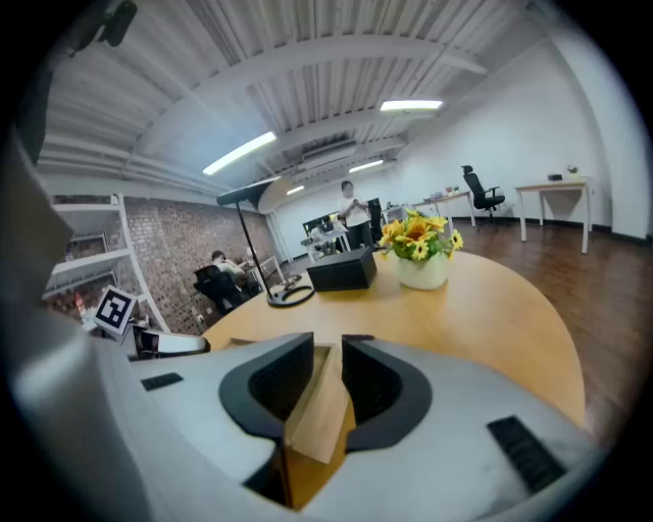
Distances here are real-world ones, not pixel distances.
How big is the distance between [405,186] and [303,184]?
352.1 cm

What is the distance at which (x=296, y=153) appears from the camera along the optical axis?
3318 millimetres

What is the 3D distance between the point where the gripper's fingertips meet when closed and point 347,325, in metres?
0.245

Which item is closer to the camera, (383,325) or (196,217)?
(383,325)

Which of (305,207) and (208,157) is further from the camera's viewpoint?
(305,207)

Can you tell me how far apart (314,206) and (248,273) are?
3.695 metres

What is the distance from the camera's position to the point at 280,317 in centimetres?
46.2

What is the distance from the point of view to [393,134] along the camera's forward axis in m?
3.490

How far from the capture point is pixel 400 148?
404.9 cm

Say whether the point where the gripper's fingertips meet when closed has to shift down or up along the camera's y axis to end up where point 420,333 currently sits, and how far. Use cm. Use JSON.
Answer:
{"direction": "down", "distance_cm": 7.8}

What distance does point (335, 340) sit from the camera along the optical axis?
293 millimetres

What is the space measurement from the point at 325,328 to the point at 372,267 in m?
0.263

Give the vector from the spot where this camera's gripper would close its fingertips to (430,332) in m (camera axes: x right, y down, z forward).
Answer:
(0.182, 0.074, 0.112)

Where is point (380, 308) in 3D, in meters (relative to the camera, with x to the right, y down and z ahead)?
(0.124, 0.117, 0.339)

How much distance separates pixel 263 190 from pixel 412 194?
5.360 meters

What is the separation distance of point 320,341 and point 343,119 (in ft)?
11.757

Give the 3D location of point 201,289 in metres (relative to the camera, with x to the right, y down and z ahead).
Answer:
(-1.539, 0.377, 1.557)

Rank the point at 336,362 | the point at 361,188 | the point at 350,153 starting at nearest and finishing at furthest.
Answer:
1. the point at 336,362
2. the point at 350,153
3. the point at 361,188

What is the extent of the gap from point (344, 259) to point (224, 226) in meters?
3.836

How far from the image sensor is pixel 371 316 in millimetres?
324

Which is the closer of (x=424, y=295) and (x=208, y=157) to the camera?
(x=424, y=295)

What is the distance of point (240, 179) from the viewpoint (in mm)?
3435

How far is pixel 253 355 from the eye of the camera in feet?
0.222

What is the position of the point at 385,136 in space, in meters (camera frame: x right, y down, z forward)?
(1.651, -3.491, 3.545)

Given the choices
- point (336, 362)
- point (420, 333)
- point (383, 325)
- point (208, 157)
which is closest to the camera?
point (336, 362)

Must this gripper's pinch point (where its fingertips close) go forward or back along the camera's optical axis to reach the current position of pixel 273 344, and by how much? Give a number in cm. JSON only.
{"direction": "back", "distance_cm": 2.2}

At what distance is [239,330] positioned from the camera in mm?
452
